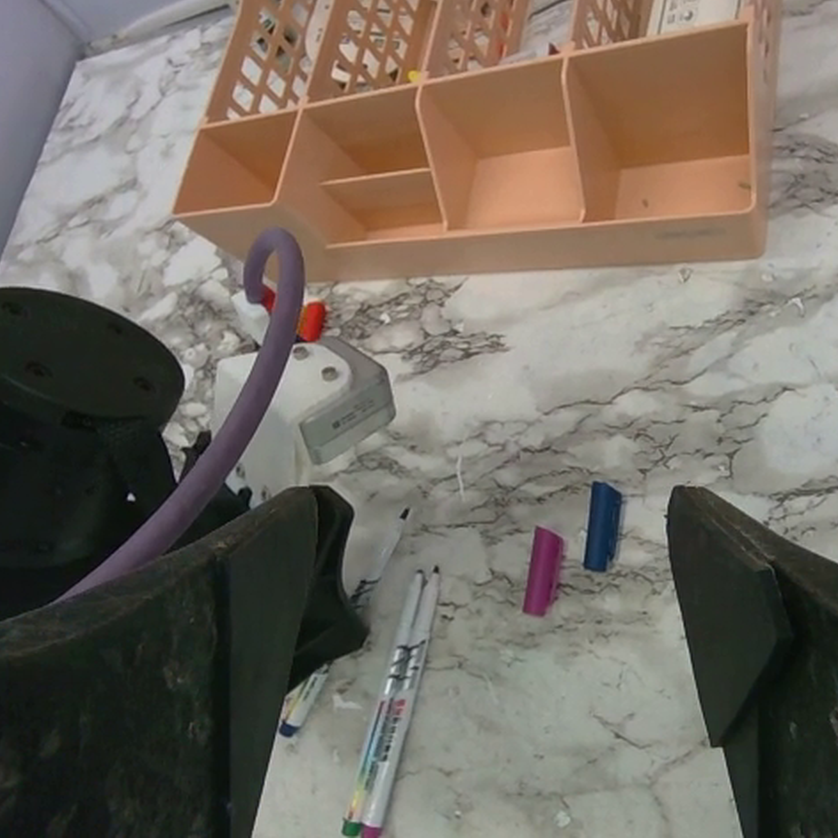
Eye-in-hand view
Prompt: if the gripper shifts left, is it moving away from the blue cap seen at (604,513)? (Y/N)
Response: Y.

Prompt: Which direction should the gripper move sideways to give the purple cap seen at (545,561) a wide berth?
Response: Left.

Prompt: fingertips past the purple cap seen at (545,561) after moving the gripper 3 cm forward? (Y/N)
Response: N.

